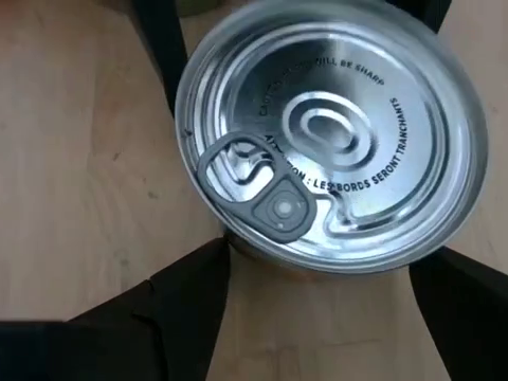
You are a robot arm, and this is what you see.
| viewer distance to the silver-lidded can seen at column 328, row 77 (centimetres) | 9 |
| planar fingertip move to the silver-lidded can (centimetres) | right by 0, up by 5 |
